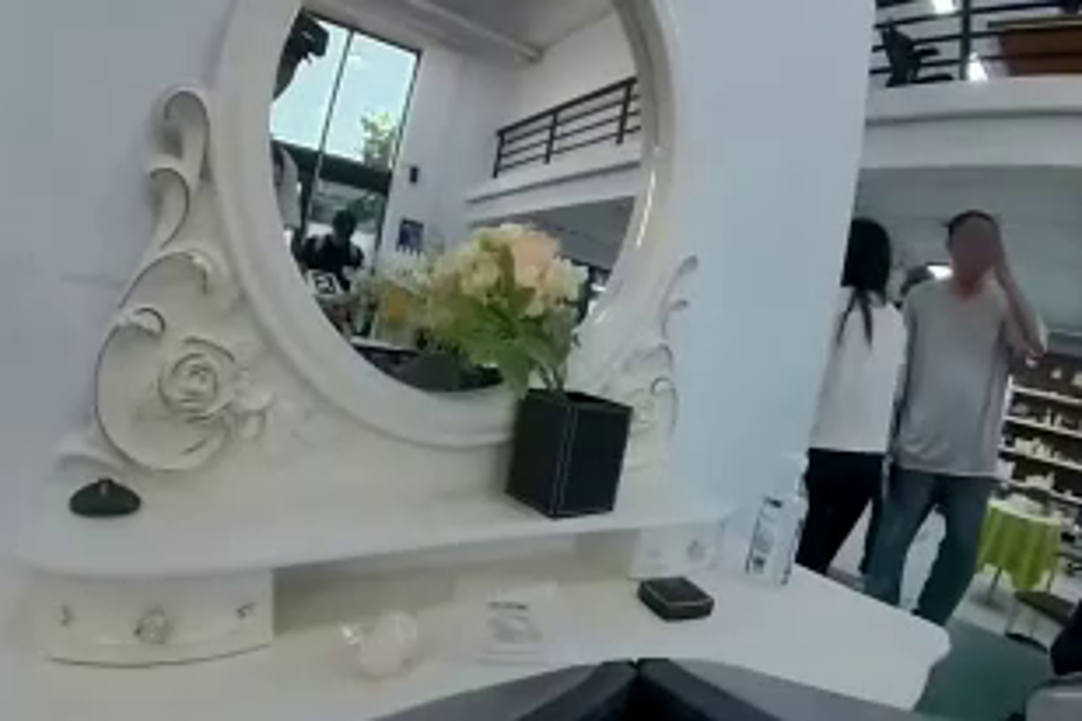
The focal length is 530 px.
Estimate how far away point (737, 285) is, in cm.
83.1
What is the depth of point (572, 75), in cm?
58.4
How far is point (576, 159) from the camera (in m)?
0.620
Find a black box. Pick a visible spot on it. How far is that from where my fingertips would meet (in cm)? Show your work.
Where the fingertips would meet: at (655, 653), depth ≈ 11.0 cm
Black box: at (569, 442), depth ≈ 50.9 cm
Ahead = object depth − fingertip depth = 50.9 − 11.0 = 39.9 cm
Right of the fingertips ≈ -5.7 cm
Down from the fingertips ≈ -2.3 cm
Total distance = √(ahead² + right² + down²) = √(39.9² + (-5.7)² + (-2.3)²) = 40.4 cm
